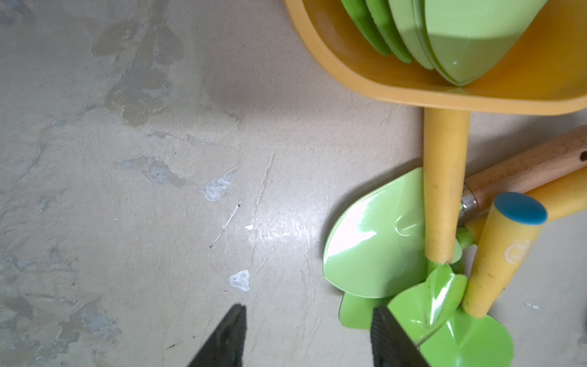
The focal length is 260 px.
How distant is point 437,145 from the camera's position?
0.473ft

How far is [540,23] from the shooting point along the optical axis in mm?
129

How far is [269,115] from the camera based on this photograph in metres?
0.164

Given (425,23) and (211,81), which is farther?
(211,81)

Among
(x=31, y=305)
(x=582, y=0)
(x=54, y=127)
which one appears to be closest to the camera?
(x=582, y=0)

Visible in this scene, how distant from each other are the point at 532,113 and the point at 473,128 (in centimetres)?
6.5

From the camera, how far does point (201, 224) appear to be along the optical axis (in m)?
0.187

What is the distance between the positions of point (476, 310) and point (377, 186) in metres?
0.118

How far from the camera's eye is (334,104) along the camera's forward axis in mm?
161

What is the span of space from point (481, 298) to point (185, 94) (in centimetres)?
23.6

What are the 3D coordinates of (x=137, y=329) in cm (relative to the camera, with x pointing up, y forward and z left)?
(-10.3, 21.3, 11.7)

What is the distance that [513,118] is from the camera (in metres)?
0.159

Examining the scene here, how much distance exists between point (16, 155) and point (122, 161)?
0.195 feet

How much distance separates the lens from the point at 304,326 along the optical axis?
21.6 centimetres

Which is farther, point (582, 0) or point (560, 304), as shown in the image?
point (560, 304)

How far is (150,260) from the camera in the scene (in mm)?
195

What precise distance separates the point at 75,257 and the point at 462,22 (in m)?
0.272

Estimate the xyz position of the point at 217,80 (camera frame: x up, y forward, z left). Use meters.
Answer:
(0.058, 0.158, 0.045)

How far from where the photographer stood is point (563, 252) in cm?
19.7

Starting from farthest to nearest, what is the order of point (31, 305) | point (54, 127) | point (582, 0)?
point (31, 305)
point (54, 127)
point (582, 0)

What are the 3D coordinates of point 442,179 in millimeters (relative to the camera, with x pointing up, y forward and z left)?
(2, 148, -89)

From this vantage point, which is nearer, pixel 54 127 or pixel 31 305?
pixel 54 127

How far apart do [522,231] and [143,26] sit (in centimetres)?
23.6
